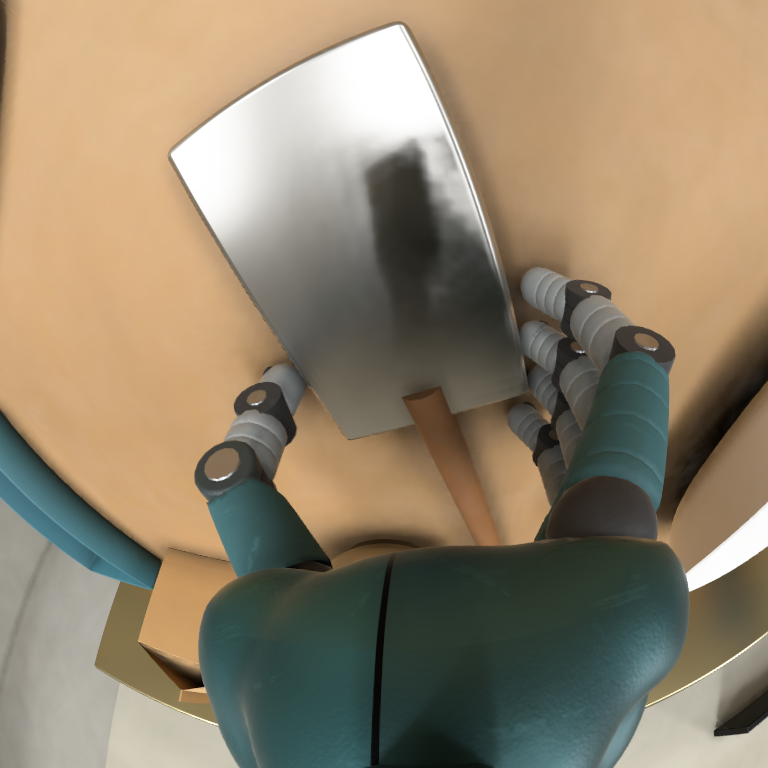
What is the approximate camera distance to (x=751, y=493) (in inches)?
3.85

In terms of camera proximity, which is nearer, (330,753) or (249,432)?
(330,753)

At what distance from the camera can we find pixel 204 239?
11.4 centimetres

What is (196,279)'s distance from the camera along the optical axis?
12.4 cm

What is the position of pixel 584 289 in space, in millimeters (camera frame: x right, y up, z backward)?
(64, 30, -92)

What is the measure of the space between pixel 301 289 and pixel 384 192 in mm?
44

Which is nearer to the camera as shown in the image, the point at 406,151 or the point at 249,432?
the point at 406,151

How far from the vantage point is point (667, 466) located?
202mm

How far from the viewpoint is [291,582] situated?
0.146ft

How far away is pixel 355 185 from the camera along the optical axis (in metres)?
0.090

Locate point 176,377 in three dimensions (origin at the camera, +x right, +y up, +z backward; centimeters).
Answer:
(-11.1, 0.3, -15.8)

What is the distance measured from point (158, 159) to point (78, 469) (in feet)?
1.041

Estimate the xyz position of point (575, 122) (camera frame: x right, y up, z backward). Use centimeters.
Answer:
(6.8, 9.3, -8.1)

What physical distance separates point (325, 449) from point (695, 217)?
22.7cm

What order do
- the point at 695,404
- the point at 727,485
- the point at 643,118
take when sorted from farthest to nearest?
1. the point at 695,404
2. the point at 727,485
3. the point at 643,118

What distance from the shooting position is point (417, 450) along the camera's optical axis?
0.186 m

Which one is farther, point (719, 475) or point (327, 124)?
point (719, 475)

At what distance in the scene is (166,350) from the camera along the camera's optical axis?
14.7 cm

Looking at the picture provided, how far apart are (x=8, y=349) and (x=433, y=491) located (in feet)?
1.138

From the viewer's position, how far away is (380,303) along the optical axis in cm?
11.6

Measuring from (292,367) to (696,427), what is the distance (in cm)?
27.7

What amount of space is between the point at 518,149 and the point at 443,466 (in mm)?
144

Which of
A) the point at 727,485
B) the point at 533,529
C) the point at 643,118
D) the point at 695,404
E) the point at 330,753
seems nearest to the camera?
the point at 330,753
